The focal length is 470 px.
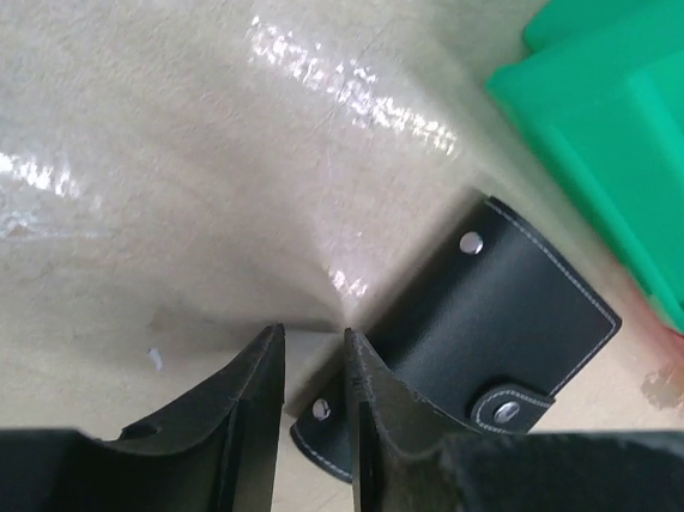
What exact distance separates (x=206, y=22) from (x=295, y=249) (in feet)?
0.210

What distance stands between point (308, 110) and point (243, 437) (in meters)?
0.083

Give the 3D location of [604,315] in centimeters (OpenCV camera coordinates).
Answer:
(9.3, 2.1, 16.5)

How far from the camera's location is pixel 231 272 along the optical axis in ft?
0.449

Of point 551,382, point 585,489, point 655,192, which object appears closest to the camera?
point 585,489

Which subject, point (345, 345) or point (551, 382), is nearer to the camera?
point (345, 345)

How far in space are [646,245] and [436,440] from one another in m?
0.102

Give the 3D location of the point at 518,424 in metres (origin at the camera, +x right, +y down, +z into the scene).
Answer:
(0.063, 0.061, 0.167)

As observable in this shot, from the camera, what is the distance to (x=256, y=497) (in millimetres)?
99

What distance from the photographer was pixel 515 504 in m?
0.031

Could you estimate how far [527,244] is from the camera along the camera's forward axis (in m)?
0.142

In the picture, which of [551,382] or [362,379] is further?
[551,382]

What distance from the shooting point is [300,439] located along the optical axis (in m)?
0.158

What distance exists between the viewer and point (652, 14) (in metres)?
0.082

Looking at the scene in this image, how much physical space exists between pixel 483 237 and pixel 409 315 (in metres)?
0.034

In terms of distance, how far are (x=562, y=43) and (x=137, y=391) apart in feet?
0.483

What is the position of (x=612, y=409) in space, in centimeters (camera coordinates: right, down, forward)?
(13.0, 7.4, 22.2)

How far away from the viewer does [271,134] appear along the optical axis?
0.124m

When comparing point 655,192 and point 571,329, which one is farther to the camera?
point 571,329

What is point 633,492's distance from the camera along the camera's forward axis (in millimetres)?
31

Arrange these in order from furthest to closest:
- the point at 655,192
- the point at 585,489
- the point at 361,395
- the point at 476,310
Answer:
the point at 476,310 > the point at 655,192 > the point at 361,395 > the point at 585,489

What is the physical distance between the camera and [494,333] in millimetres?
152

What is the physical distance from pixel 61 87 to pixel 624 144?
0.429 ft
